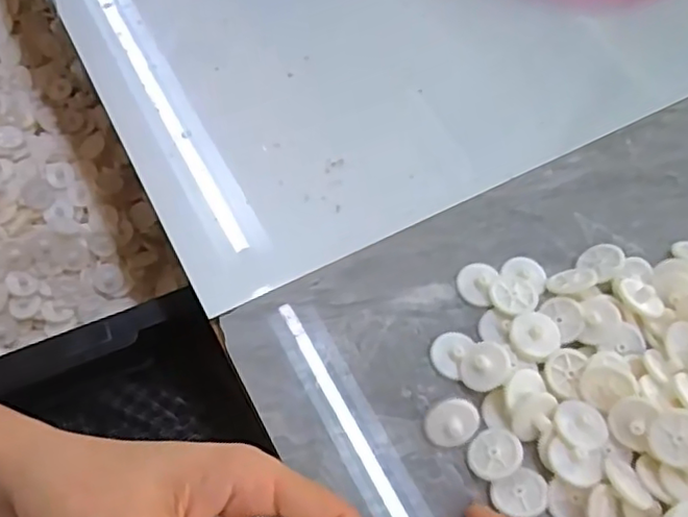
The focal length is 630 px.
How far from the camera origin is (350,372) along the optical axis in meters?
0.28

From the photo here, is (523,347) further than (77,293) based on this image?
No

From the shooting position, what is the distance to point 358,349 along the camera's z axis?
0.929 feet

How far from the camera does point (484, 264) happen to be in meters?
0.31

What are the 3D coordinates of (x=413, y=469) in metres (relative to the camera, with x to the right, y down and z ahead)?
(0.029, 0.087, 0.261)

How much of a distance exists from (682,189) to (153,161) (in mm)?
277

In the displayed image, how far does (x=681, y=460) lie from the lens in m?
0.24

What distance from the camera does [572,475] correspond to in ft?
0.81

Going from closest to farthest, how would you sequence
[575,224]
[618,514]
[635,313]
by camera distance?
1. [618,514]
2. [635,313]
3. [575,224]

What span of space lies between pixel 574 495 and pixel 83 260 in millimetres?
363

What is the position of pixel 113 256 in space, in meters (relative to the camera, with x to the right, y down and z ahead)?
(-0.169, -0.001, 0.464)

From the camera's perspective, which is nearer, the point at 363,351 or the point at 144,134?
the point at 363,351

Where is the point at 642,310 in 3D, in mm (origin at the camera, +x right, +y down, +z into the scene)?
(134, 23, 285)

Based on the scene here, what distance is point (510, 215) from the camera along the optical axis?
321 mm

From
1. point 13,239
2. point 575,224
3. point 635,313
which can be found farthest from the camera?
point 13,239

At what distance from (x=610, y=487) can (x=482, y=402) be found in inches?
2.29

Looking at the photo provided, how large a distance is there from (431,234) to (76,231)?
28.0 cm

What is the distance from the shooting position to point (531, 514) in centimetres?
24.3

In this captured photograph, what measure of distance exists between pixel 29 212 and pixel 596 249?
38.4 centimetres

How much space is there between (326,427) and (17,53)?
1.615 feet

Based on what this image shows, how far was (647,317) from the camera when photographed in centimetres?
28.3

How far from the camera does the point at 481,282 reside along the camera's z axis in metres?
0.30

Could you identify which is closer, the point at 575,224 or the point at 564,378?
the point at 564,378
